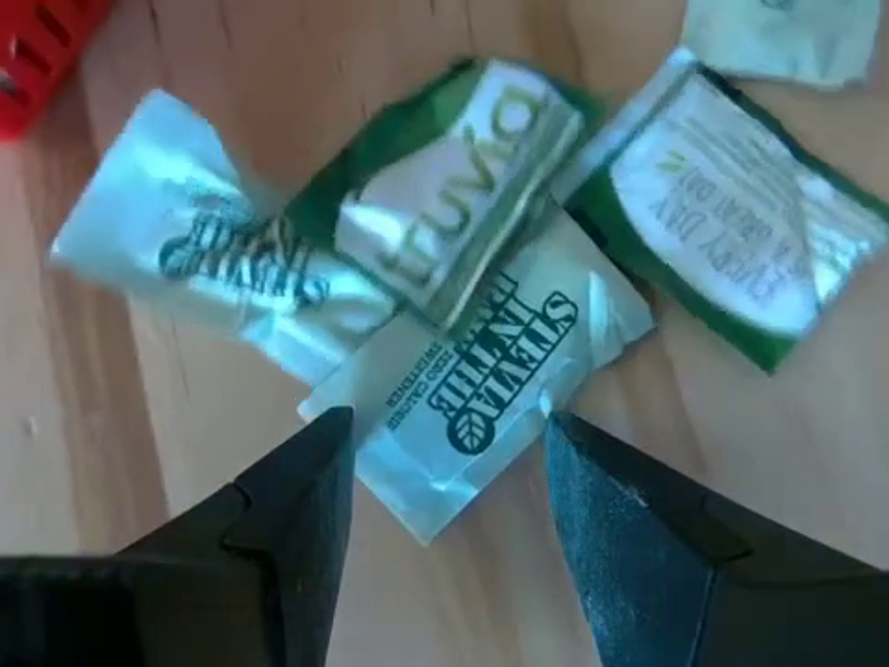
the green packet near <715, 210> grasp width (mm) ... 50
